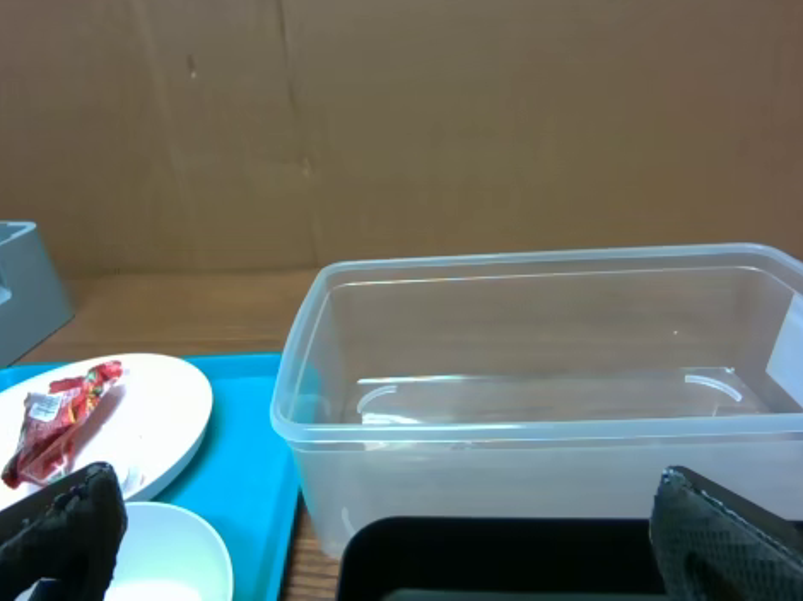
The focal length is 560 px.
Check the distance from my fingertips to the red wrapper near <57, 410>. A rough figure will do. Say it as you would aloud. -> thirty-eight centimetres
